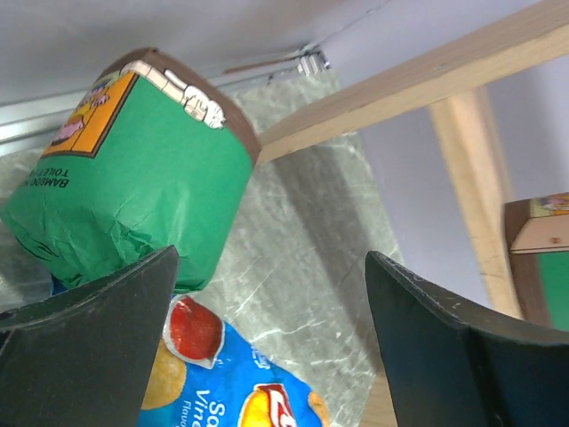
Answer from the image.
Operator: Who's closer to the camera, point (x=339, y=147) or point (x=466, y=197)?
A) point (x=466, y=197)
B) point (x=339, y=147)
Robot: A)
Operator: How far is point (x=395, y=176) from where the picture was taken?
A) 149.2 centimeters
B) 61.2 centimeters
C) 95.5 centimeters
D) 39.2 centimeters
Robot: B)
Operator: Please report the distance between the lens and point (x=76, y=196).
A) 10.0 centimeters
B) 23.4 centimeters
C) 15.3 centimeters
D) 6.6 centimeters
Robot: C)
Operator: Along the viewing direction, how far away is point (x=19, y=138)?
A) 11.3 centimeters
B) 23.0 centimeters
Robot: B)
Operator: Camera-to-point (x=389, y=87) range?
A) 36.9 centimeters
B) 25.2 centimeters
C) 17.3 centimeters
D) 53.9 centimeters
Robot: B)
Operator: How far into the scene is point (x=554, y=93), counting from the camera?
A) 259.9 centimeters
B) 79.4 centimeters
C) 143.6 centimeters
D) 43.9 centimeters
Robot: D)
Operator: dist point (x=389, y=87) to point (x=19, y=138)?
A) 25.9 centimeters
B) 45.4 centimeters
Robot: A)
